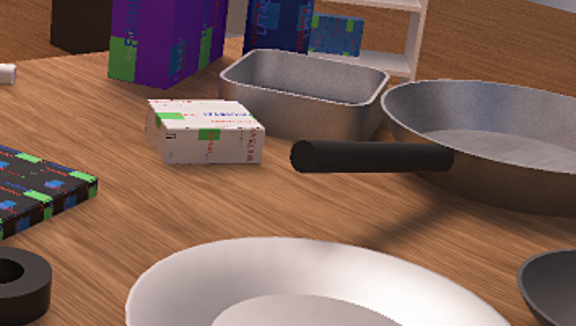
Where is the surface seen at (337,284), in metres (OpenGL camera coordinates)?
(0.030, -0.074, -0.642)

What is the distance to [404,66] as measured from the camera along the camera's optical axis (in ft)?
8.664

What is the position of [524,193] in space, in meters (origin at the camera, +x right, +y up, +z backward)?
(0.178, -0.022, -0.803)

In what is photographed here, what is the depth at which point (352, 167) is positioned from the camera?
0.708 metres

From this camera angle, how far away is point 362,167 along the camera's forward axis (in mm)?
717

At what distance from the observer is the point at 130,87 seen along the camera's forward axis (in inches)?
39.19

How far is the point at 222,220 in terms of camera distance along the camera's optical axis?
728 mm

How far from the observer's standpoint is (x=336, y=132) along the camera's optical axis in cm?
89.6

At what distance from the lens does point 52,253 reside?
2.116ft

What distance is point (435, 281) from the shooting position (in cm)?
64.3
